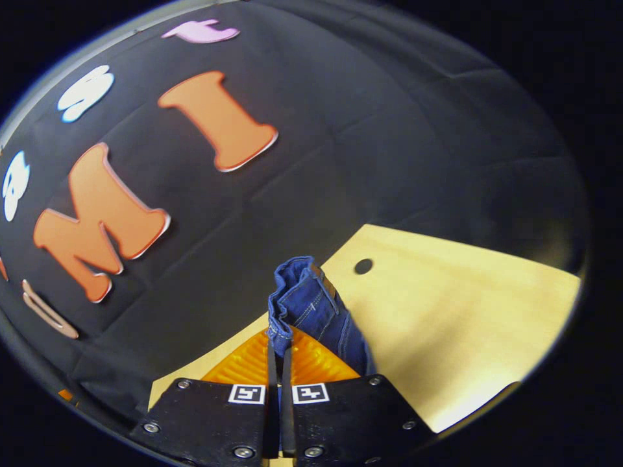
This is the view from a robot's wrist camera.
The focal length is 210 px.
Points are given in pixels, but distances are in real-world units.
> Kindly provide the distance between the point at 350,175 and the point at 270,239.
About 32.2 centimetres, straight-line.
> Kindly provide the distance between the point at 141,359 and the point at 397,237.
About 93.4 centimetres, straight-line.
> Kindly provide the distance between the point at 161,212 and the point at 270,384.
About 45.1 centimetres, straight-line.
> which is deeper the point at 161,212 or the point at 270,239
The point at 270,239 is the farther one.
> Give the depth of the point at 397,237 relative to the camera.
The point at 397,237 sits about 51.0 centimetres away.
